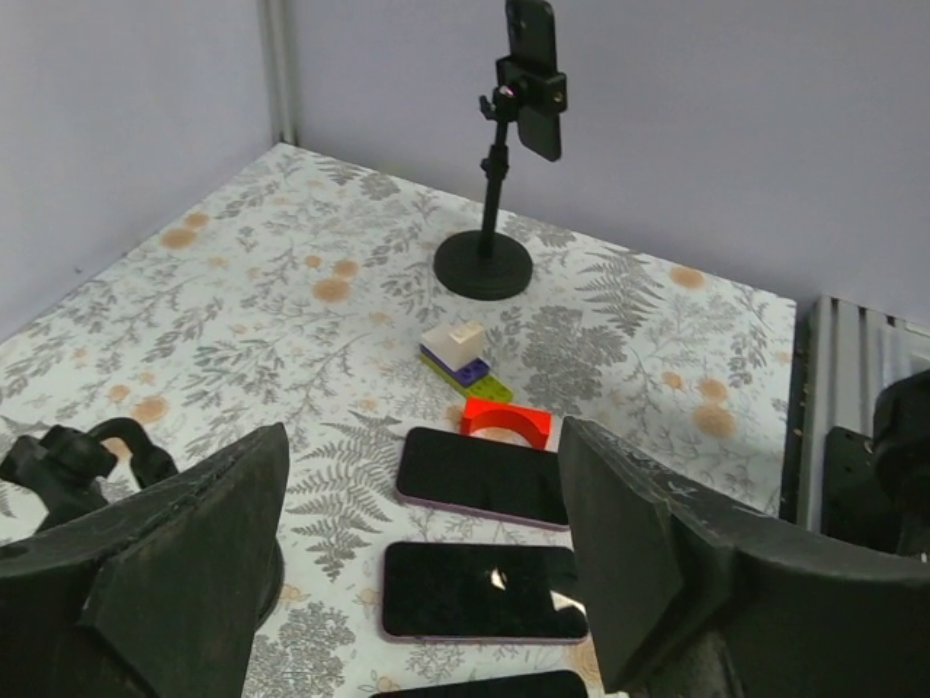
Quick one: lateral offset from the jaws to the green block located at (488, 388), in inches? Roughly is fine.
2 in right, more or less.
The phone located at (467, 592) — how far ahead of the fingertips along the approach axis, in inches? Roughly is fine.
Looks like 3 in.
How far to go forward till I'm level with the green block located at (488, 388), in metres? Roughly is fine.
Still 0.27 m.
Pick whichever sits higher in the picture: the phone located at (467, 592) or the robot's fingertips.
In the picture, the robot's fingertips appear higher than the phone located at (467, 592).
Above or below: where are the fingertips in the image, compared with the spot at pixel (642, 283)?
The fingertips appear below the spot at pixel (642, 283) in the image.
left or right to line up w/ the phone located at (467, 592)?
Right for the phone located at (467, 592).
